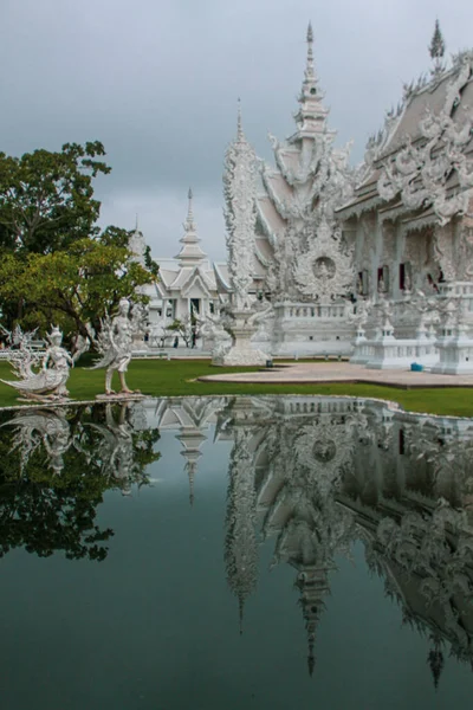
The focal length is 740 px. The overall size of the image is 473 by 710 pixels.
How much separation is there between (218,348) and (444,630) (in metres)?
21.8

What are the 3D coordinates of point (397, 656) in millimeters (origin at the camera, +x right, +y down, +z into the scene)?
(682, 1271, 3115)

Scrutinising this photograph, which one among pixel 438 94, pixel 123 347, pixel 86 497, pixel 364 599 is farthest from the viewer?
pixel 438 94

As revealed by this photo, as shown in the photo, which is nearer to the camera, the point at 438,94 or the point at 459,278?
the point at 459,278

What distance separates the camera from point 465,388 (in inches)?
552

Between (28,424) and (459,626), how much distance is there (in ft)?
24.1

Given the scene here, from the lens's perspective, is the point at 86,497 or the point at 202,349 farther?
the point at 202,349

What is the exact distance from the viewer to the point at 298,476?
6219 mm

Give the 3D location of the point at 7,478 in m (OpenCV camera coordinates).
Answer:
(-1.94, 1.05, 6.27)

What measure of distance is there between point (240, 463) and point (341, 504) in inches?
67.8

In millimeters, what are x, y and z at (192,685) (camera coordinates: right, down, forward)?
(-175, 1301, 2902)

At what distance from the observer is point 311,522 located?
16.1 feet

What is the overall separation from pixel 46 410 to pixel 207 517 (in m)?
6.68

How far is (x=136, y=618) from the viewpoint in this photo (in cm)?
347

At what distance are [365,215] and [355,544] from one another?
97.1 ft

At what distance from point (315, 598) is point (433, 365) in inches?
630

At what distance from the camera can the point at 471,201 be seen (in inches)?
1006

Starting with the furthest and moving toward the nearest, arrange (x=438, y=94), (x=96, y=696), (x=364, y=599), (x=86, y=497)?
1. (x=438, y=94)
2. (x=86, y=497)
3. (x=364, y=599)
4. (x=96, y=696)

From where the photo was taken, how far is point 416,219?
2745cm

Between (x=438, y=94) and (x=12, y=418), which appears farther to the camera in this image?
(x=438, y=94)

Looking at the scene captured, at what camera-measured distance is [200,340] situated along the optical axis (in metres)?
41.0

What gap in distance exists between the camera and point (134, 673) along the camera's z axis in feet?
9.76

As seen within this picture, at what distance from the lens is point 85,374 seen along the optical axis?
20.5 m
